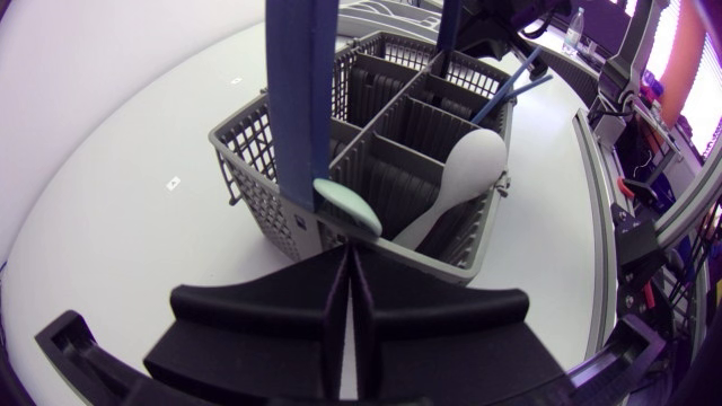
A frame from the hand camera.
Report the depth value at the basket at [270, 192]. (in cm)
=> around 11.9 cm
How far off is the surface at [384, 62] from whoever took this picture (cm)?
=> around 21.0 cm
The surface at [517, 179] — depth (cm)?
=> around 27.2 cm
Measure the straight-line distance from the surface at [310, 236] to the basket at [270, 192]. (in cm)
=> around 3.0 cm
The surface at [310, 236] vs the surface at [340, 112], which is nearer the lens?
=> the surface at [310, 236]
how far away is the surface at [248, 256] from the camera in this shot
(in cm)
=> around 20.8 cm
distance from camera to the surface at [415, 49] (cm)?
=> around 23.4 cm
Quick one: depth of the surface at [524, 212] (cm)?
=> around 24.2 cm
